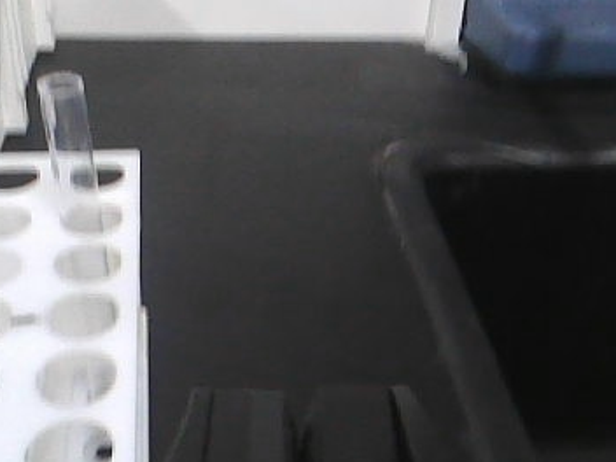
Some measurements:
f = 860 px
The depth of point (506, 181) is 58.5 cm.
The scene depth at point (569, 207) is 60.1 cm.
Looking through the camera, point (377, 431) is about 10.1 cm away.
Relative to point (55, 352), point (326, 105) is further back by 37.1 cm.
Point (338, 419) sits 10.4 cm from the camera.
Point (567, 308) sits 64.3 cm from the camera.
